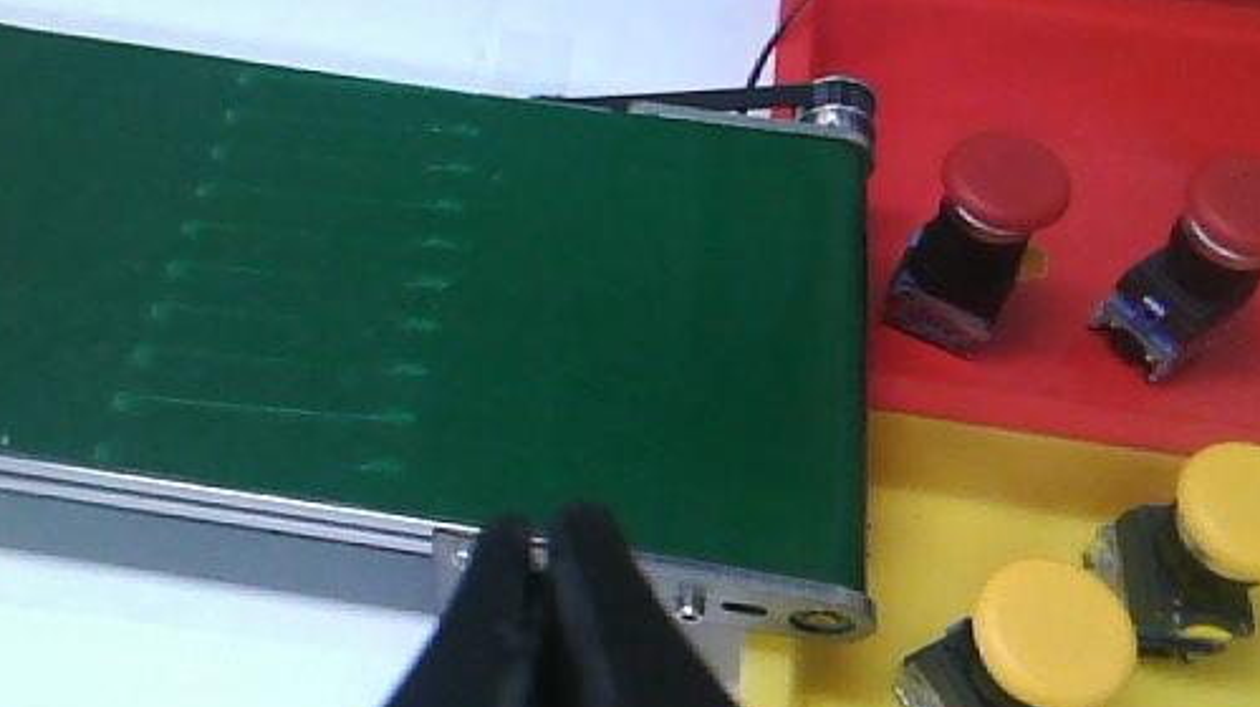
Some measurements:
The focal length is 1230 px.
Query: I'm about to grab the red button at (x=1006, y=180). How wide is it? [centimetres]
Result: 4
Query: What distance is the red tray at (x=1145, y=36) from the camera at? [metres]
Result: 0.53
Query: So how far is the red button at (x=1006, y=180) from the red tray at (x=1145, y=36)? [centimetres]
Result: 19
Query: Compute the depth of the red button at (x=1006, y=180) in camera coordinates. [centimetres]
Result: 38
